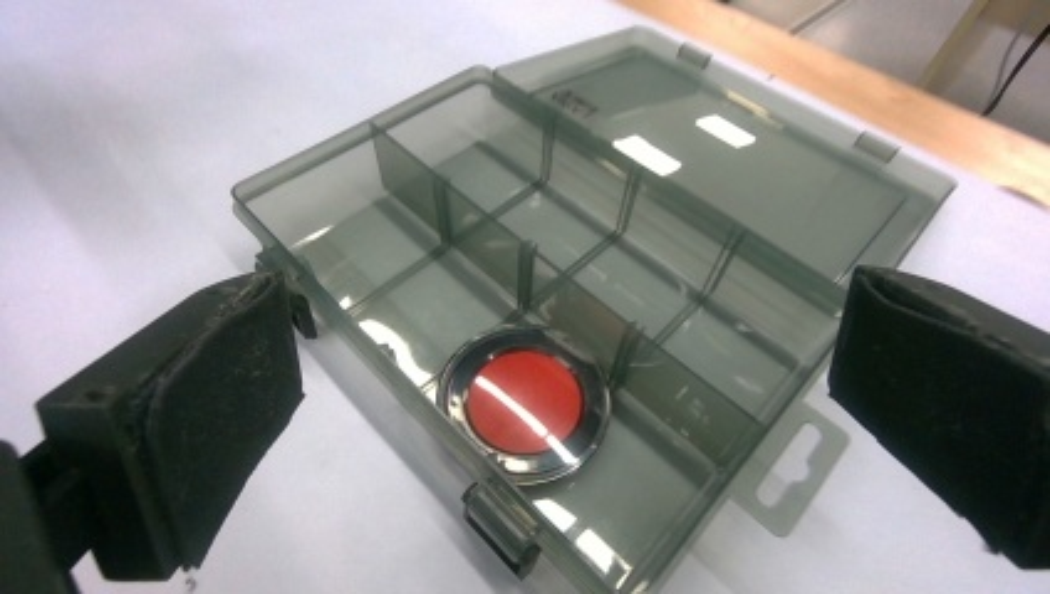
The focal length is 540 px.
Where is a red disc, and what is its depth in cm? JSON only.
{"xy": [523, 394], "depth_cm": 19.3}
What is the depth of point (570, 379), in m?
0.197
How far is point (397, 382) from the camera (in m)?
0.170
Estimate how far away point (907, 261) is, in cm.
25.0
